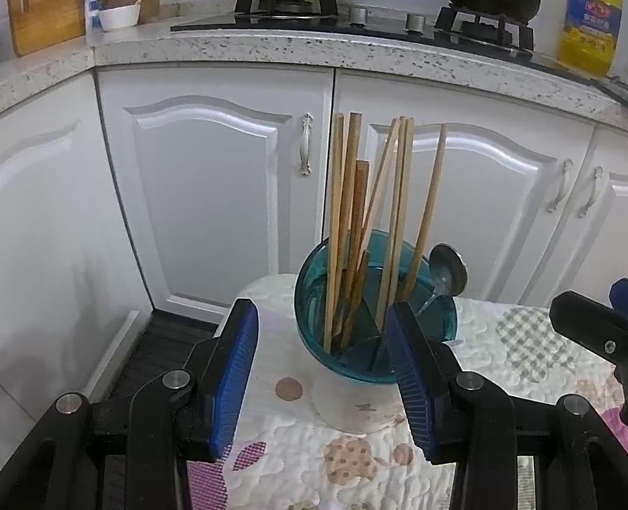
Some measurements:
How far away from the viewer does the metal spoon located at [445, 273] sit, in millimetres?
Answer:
257 mm
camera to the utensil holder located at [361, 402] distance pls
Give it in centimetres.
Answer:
24.7 cm
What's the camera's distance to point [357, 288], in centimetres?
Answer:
29.3 cm
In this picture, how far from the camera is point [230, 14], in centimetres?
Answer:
73.3 cm
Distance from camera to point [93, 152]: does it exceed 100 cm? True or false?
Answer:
false
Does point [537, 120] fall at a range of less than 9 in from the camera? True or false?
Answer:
false
